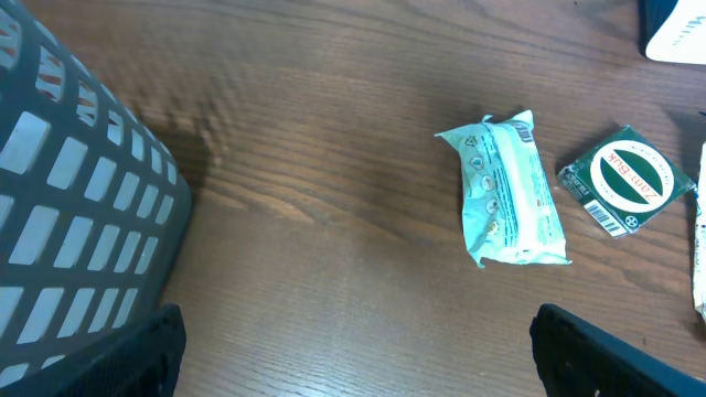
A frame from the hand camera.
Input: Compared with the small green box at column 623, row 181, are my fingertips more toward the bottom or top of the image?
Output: Bottom.
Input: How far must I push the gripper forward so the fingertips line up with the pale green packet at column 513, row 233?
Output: 14.1 cm.
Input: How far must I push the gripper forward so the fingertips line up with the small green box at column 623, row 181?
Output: 16.9 cm.
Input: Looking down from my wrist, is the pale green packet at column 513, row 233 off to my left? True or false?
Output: False.
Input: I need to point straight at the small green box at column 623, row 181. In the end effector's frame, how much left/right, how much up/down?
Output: Right 19.6 cm; down 3.0 cm.
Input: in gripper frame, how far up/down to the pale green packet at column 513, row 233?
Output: Down 5.8 cm.
